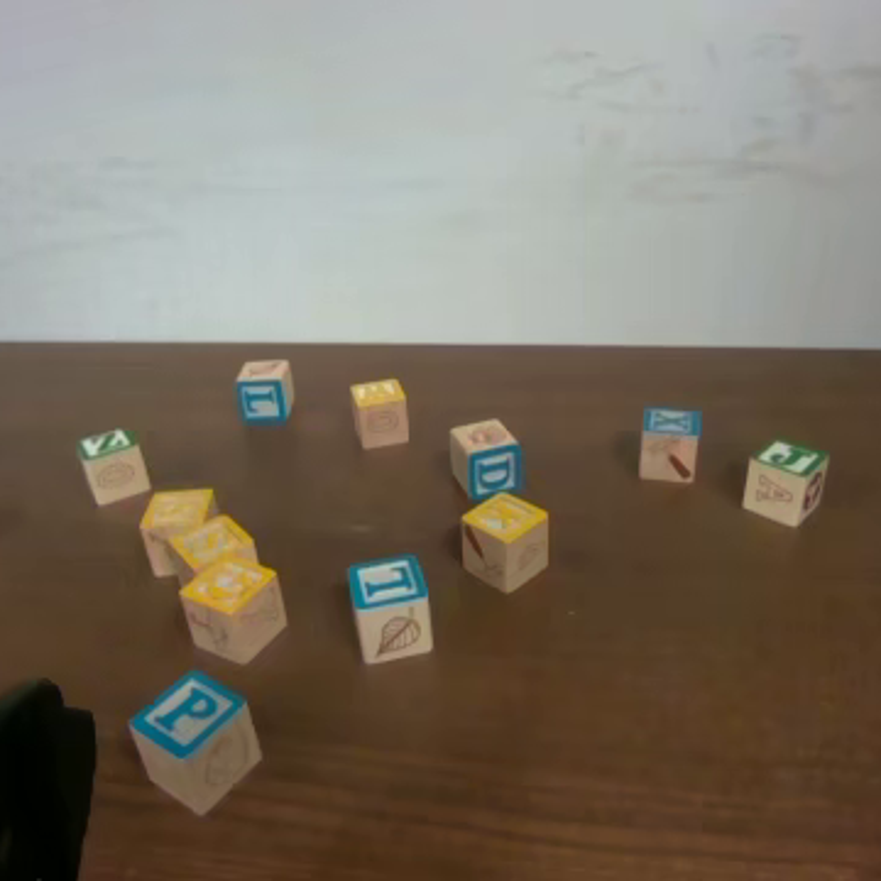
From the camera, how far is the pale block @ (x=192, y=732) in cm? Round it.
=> 27 cm
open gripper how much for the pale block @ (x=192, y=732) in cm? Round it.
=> 4 cm
